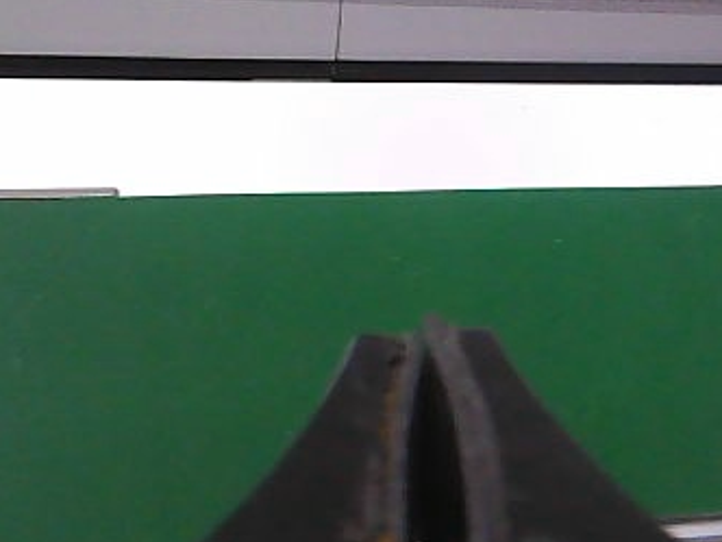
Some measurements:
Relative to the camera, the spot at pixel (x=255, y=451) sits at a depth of 327 mm.
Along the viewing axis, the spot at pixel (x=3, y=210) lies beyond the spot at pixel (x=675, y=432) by 53 mm.
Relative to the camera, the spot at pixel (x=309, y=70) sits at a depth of 604 mm.
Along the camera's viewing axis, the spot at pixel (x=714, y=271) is 400 mm out.
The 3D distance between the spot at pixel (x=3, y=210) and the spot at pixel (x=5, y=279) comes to 36 mm.
